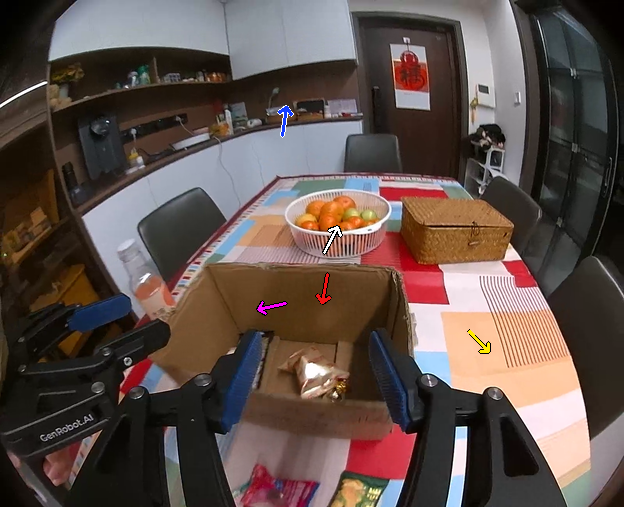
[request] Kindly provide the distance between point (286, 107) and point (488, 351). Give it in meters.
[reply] 2.249
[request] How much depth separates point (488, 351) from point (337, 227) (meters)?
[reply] 0.214
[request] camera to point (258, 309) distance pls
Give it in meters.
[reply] 0.317
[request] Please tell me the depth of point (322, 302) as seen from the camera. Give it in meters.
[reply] 0.286
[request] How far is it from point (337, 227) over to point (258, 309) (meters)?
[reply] 0.264
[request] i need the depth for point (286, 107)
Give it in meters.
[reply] 1.806
